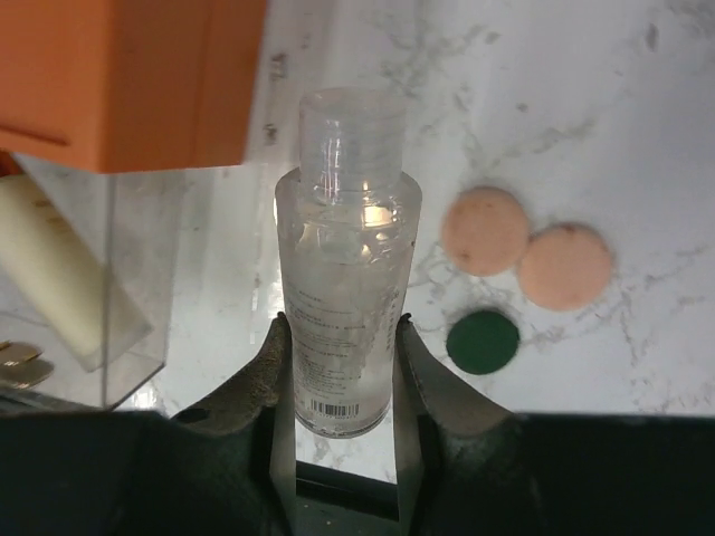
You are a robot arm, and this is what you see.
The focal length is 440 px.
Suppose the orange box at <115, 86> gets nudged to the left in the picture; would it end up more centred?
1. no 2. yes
1. no
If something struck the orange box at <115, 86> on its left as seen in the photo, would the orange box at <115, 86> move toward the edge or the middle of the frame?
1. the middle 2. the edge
1. the middle
